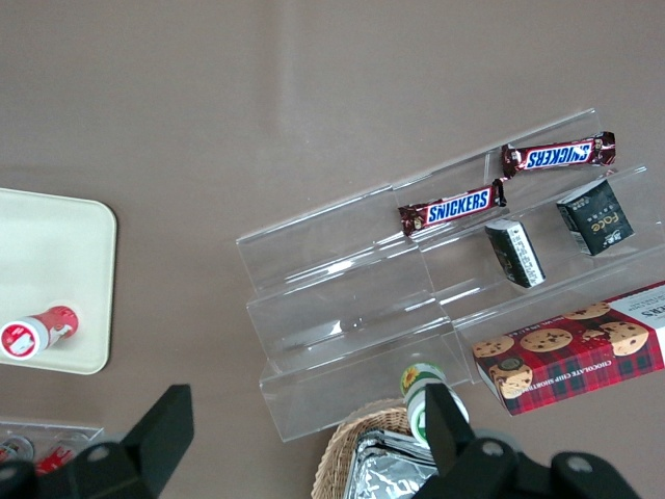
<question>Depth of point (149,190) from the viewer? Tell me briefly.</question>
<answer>57.7cm or so.</answer>
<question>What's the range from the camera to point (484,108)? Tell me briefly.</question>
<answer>Looks like 56.2cm.</answer>
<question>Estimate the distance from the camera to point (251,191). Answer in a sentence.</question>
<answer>It's about 57.5cm away.</answer>
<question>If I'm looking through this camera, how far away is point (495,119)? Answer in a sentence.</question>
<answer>Its depth is about 56.3cm.</answer>
